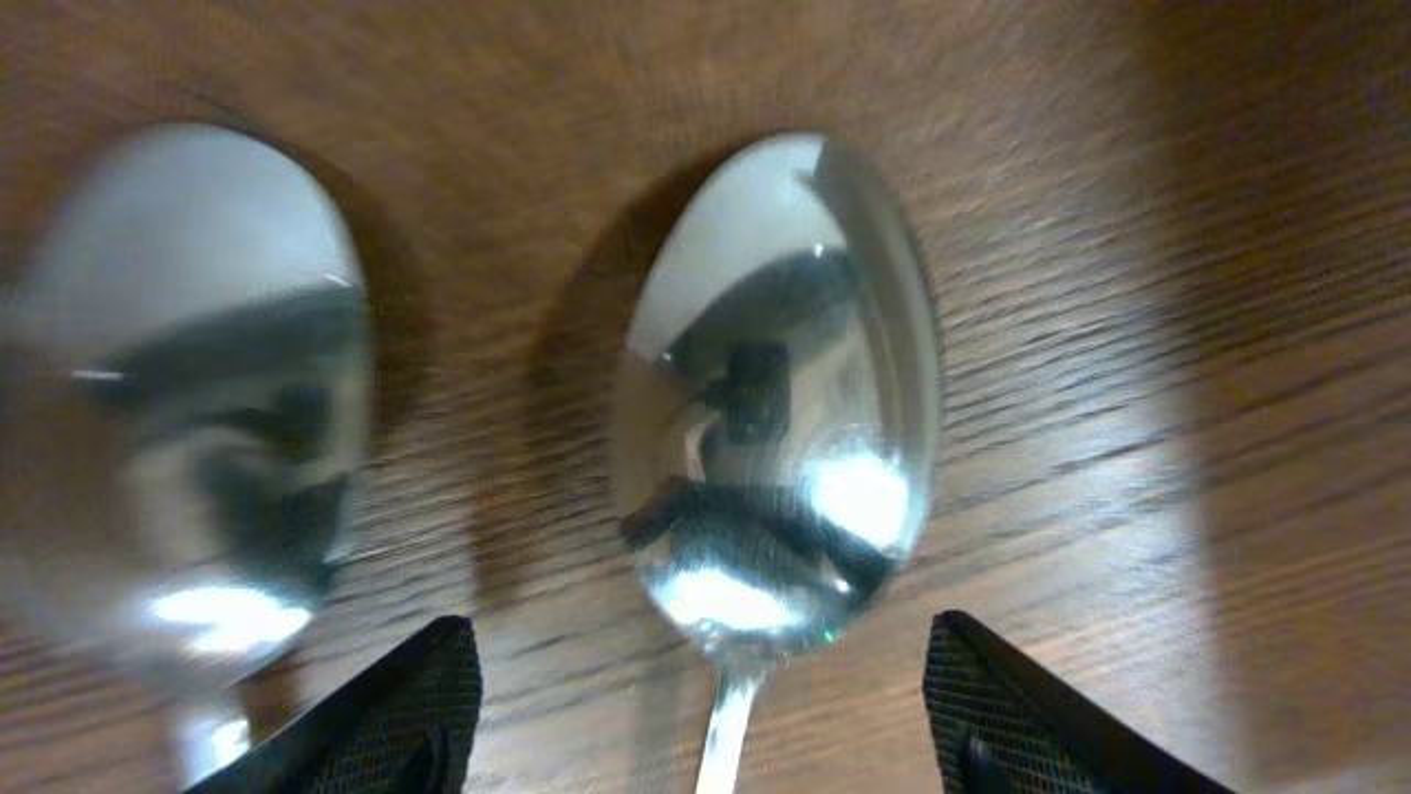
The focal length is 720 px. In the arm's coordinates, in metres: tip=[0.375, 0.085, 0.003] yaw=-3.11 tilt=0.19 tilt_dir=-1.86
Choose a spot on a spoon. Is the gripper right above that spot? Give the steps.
Spoon: pixel (777, 400)
Where the gripper would land: (701, 651)
Offset right in the image ≈ 0.010 m
Offset up in the image ≈ 0.034 m
Image right, in the arm's axes = (cos(yaw), sin(yaw)) = (cos(-3.11), sin(-3.11)) = (-1.000, -0.032)
Image up, in the arm's axes = (-sin(yaw), cos(yaw)) = (0.032, -1.000)
Move = offset right × image right + offset up × image up = 0.010 × (-1.000, -0.032) + 0.034 × (0.032, -1.000) = (-0.009, -0.034) m
Target = tip + move = (0.375, 0.085) + (-0.009, -0.034) = (0.366, 0.051) m
Length of the move = √((-0.009)² + (-0.034)²) = 0.035 m
Lined up (within 0.02 m)? 0.035 ≥ 0.02, so no
